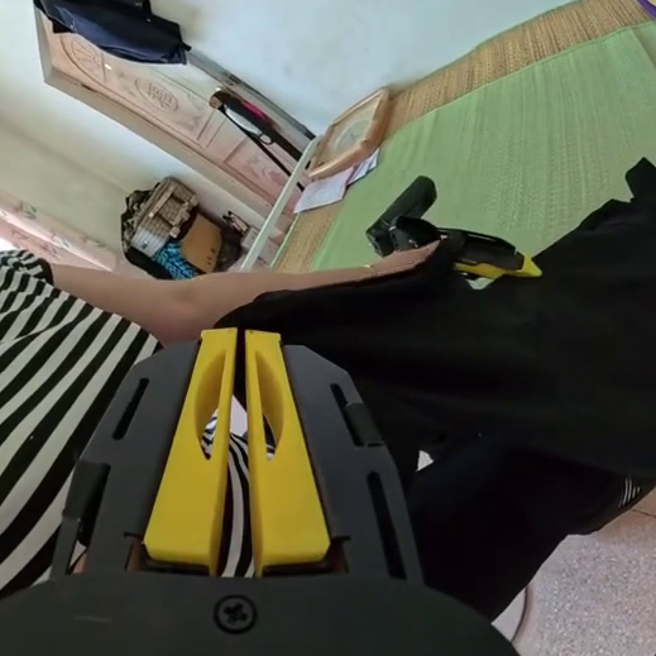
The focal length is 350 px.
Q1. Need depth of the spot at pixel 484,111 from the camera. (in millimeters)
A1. 849 mm

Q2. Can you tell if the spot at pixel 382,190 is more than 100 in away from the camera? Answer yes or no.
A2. no

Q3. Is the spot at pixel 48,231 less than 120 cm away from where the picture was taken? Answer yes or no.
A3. no

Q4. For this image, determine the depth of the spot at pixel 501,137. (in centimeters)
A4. 76.4 cm

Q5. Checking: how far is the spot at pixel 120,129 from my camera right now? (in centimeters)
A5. 203.4 cm

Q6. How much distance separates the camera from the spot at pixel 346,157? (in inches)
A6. 49.4 in

